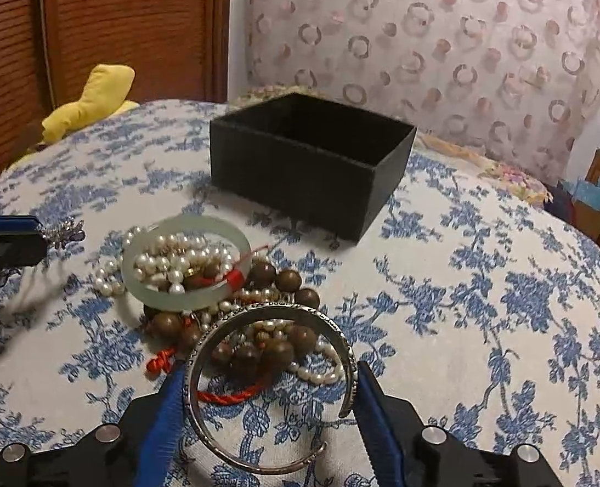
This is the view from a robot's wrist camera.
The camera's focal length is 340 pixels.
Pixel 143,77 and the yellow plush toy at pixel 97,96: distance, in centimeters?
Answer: I'd say 48.9 cm.
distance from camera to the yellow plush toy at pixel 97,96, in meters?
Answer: The camera is 0.552 m from the yellow plush toy at pixel 97,96.
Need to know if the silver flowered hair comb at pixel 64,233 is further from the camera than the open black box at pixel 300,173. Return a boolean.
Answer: false
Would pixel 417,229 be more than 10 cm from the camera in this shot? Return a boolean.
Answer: true
